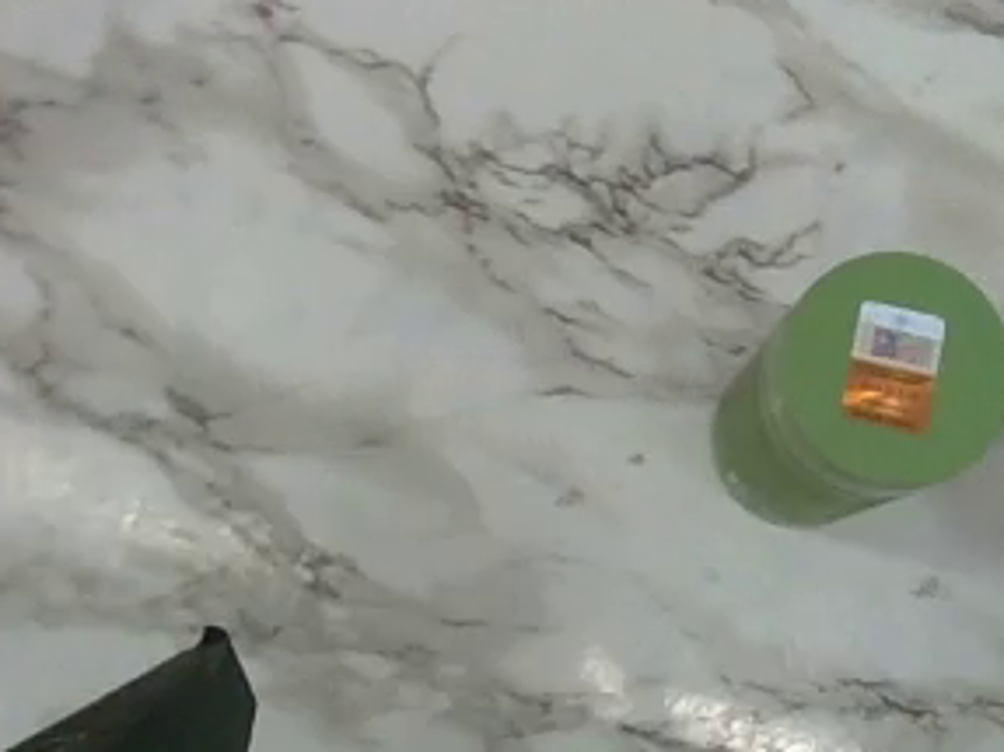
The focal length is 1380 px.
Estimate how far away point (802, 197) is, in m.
0.395
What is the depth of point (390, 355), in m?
0.377
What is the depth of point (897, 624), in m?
0.386
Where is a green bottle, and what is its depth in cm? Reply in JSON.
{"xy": [876, 393], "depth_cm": 28.1}
